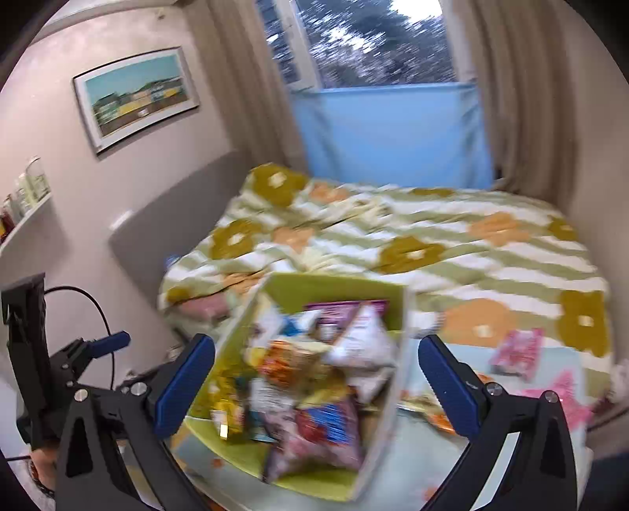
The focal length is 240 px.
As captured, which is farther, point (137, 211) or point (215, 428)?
point (137, 211)

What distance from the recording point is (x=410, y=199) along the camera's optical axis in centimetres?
103.7

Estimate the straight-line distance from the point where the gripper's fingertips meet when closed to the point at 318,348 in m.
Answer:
0.14

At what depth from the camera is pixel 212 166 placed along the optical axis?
1.26 meters

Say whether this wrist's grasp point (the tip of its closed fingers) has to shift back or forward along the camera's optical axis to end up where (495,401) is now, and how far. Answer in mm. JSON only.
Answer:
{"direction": "back", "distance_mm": 71}

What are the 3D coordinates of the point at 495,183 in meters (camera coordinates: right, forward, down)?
(0.970, 0.968, -0.457)

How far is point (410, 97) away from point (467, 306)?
1163 mm

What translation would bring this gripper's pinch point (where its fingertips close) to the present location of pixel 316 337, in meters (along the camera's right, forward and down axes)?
(0.001, 0.227, 0.069)

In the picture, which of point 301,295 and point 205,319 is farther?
point 205,319

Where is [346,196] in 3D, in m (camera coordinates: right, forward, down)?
(0.159, 1.175, -0.361)

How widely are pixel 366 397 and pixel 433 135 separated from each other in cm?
141.0

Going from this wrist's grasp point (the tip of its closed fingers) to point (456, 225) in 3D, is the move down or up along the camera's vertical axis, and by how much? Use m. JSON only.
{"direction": "up", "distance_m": 0.214}

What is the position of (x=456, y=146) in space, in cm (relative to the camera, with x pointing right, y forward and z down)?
(82.6, 110.2, -71.6)

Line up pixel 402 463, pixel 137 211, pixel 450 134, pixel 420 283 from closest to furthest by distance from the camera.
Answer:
pixel 402 463, pixel 420 283, pixel 137 211, pixel 450 134

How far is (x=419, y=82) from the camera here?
94.7 centimetres

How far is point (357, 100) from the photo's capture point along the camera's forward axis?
1.16 meters

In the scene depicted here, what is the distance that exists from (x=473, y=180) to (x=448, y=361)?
1542 millimetres

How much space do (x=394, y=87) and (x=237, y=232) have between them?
1.19 meters

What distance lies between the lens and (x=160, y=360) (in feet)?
3.60

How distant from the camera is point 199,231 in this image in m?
1.17

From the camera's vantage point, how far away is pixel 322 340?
13.85 inches

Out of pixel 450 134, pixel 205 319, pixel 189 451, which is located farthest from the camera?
pixel 450 134

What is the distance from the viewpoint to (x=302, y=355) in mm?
251

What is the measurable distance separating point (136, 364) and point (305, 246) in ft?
3.61

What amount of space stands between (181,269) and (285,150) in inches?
36.56

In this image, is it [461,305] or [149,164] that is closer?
[461,305]

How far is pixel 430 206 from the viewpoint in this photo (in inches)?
37.74
